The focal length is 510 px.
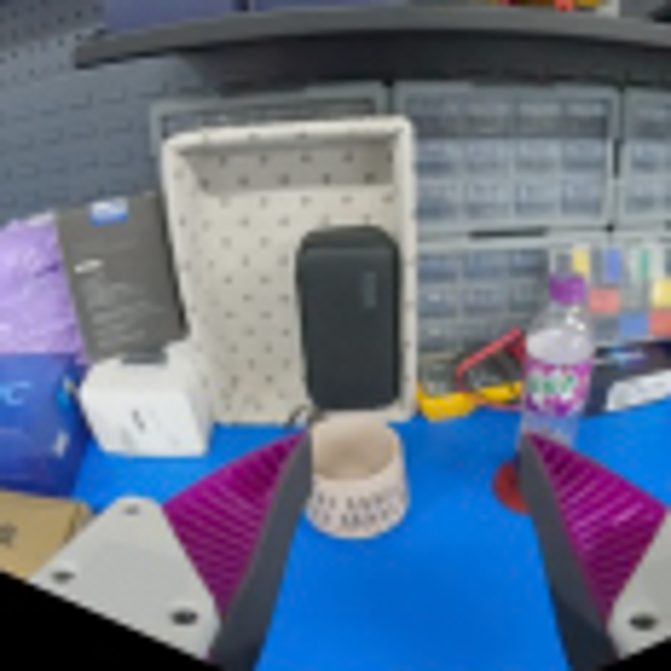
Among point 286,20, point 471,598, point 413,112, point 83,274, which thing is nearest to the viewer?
point 286,20

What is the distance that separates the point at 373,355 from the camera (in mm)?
569

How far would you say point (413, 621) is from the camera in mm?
373

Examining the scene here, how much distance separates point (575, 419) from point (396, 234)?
0.907 ft

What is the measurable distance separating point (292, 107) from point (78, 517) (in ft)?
1.617

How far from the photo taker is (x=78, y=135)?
0.705 meters

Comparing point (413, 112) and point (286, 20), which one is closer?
point (286, 20)

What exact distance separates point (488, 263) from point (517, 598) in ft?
1.321

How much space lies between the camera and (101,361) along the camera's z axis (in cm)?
59.7

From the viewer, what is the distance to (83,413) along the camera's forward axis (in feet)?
1.967

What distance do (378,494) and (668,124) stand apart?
55.6 cm

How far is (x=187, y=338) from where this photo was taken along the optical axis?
2.090 feet

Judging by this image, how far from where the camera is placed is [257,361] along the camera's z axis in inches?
26.49

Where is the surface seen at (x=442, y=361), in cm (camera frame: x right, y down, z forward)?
(13.4, 3.5, 63.4)

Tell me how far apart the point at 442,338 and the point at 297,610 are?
402 mm

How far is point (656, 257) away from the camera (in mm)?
551

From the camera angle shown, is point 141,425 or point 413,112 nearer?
point 413,112

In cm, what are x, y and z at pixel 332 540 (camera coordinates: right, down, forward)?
(-0.9, 20.0, 46.3)

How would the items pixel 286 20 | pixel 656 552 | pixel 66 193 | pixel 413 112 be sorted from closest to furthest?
pixel 656 552, pixel 286 20, pixel 413 112, pixel 66 193

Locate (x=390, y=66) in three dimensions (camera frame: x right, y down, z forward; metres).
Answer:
(0.070, -0.376, 0.638)

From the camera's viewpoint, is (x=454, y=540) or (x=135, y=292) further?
(x=135, y=292)

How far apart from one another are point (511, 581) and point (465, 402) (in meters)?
0.241

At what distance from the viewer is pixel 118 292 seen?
1.885 feet
